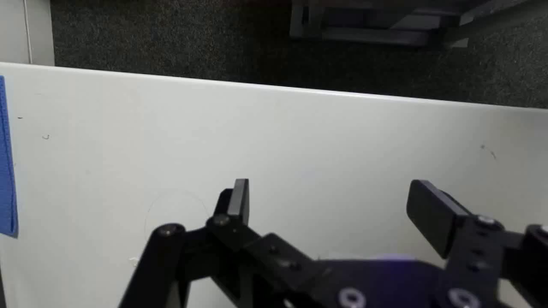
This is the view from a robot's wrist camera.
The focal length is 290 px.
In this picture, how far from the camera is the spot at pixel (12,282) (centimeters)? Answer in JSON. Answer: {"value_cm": 39.3}
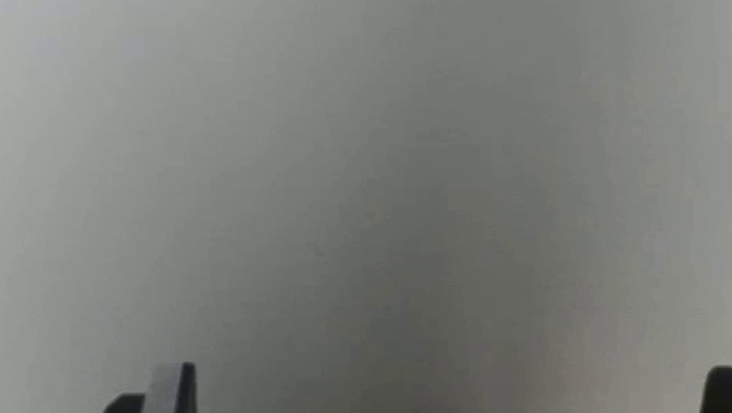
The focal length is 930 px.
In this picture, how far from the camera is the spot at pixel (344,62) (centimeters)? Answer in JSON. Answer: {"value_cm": 34.3}
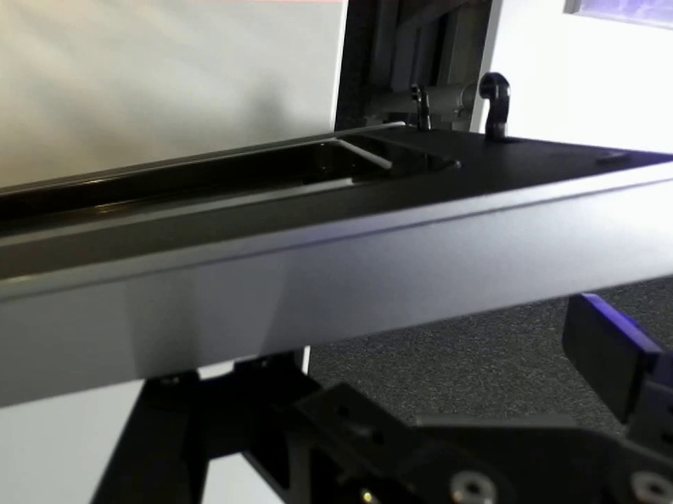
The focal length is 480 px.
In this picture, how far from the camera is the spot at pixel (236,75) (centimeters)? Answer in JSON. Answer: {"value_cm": 32.3}
